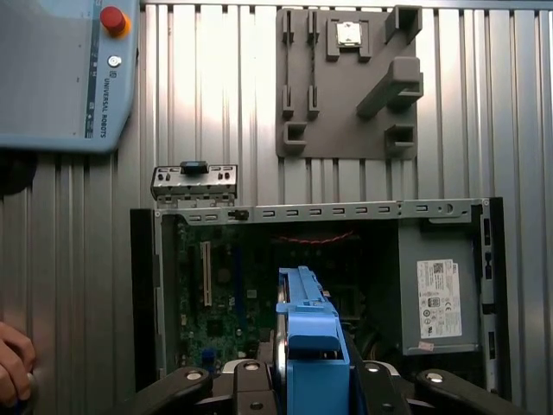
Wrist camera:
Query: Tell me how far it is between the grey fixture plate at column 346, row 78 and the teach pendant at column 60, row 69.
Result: approx. 39.5 cm
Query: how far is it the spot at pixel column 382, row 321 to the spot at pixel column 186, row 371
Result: approx. 33.4 cm
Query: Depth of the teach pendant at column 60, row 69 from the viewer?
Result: approx. 45.4 cm
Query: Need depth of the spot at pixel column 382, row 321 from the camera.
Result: approx. 39.6 cm
